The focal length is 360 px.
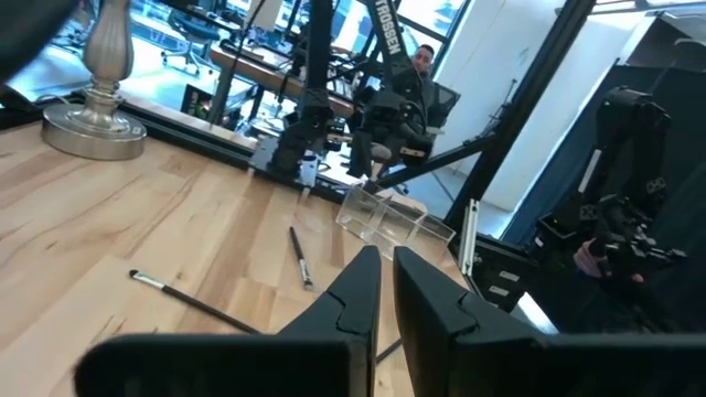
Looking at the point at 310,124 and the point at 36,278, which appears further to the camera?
the point at 310,124

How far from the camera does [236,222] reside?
51.1 centimetres

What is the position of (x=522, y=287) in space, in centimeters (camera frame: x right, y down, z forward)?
(37.4, 19.1, 79.7)

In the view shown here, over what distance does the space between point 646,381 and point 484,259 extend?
30.85 inches

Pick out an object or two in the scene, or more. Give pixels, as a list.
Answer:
- person (421,67)

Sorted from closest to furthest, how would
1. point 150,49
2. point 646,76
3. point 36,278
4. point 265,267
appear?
point 36,278 < point 265,267 < point 646,76 < point 150,49

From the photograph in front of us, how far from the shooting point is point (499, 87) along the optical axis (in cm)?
377.8

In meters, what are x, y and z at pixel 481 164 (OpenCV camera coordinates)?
(0.244, -0.072, 0.692)

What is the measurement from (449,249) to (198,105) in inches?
88.57

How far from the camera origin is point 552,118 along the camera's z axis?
347.9 centimetres

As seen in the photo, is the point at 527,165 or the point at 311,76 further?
the point at 527,165

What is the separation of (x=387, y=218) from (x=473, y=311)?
54.7cm

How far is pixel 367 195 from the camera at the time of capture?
2.024 ft

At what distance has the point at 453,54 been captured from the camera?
371.1cm

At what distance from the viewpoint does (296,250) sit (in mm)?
505

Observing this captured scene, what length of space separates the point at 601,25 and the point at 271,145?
3753 mm

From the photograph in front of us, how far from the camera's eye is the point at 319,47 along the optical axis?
0.616 metres

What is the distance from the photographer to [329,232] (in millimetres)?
595
